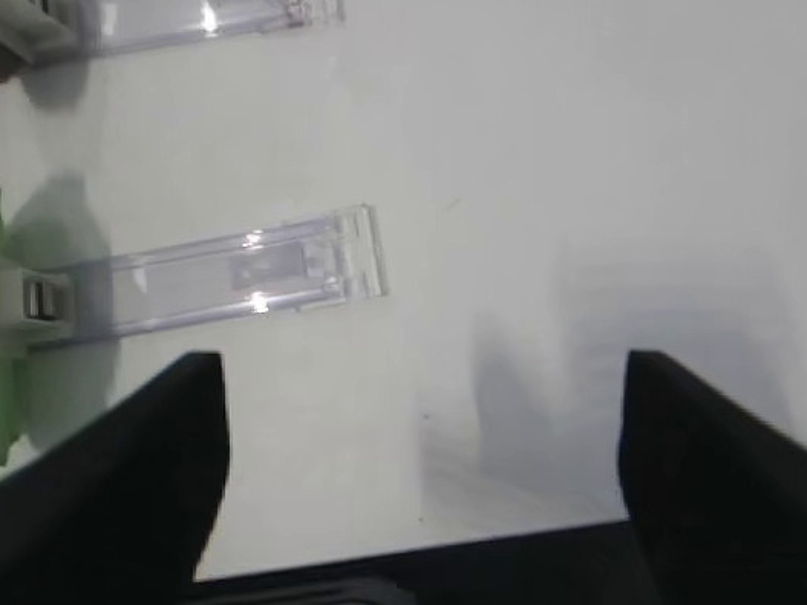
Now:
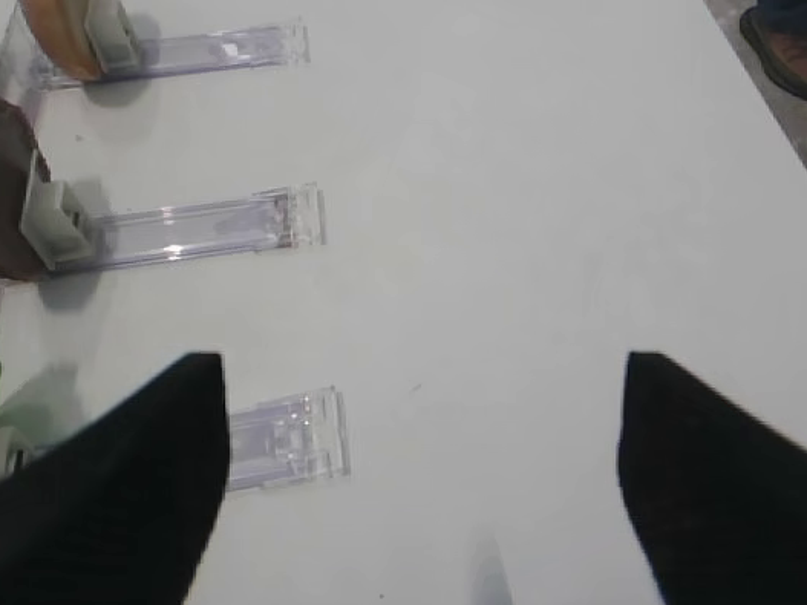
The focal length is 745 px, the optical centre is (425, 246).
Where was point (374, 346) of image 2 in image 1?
[407, 152]
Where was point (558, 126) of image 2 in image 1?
out of view
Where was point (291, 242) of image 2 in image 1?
[303, 20]
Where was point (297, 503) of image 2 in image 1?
[334, 325]
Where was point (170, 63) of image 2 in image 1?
out of view
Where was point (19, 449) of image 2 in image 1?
[36, 282]
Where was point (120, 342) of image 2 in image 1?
[124, 148]
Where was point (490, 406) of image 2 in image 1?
[537, 220]
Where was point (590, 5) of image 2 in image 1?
out of view
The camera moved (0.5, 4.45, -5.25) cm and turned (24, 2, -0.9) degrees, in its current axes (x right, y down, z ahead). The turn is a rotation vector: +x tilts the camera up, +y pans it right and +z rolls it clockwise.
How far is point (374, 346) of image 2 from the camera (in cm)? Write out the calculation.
Same point in image 1: (407, 152)
Lens distortion: small
Corrected for the turn = (407, 152) rotated by (-24, -2, 0.9) degrees = (378, 471)
Shift in y = 471 - 346 = 125 px
Pixels from centre = 471 - 246 = 225 px
Depth = (focal length · move down - pixels from centre · move ahead) / shift = (745 · 4.45 - 225 · (-5.25)) / 125 = (3315.25 - (-1181.25)) / 125 = 4496.5 / 125 = 36.0 cm
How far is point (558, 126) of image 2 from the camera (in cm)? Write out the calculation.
Same point in image 1: out of view, so can't triangulate
Depth ≈ 45.1 cm
